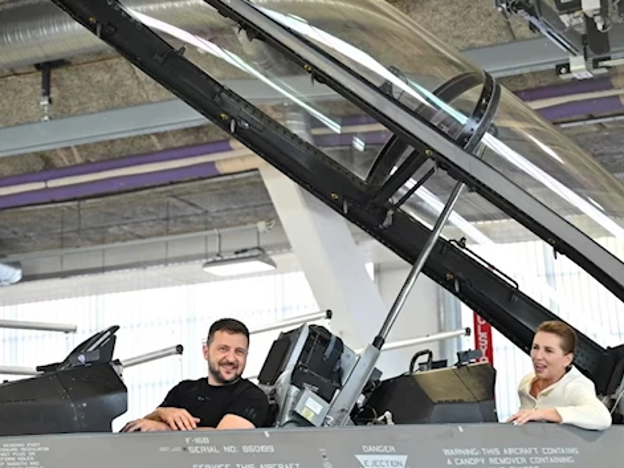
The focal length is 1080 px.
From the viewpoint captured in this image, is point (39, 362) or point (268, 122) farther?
point (39, 362)

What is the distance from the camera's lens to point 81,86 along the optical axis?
7893 mm

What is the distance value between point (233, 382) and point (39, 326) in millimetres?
1618

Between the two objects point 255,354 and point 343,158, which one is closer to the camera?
point 343,158

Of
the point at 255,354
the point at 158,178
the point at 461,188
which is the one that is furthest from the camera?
the point at 255,354

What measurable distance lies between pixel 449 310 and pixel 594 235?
8554 millimetres

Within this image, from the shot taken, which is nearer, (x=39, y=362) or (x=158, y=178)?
(x=158, y=178)

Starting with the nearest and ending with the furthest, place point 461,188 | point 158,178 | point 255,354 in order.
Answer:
point 461,188
point 158,178
point 255,354

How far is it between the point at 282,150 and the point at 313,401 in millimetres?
867

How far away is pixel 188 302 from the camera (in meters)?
14.3

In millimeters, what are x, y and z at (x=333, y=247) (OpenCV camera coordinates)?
(180, 112, 9163)

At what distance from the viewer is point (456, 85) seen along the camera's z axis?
334 cm

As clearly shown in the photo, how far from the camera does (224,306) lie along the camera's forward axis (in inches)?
552

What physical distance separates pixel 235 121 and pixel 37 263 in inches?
410

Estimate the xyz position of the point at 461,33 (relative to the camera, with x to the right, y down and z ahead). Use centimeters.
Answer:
(95, -126, 682)

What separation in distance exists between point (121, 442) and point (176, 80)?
4.33 feet

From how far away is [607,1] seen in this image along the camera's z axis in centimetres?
475

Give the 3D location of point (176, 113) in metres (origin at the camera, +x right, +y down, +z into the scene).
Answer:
(-0.90, -0.80, 7.22)

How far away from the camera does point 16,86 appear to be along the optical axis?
8.02 metres

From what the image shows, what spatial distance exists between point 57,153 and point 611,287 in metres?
6.96

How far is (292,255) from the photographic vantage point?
1257cm

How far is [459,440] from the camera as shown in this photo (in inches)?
113

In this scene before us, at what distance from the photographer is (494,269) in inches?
157
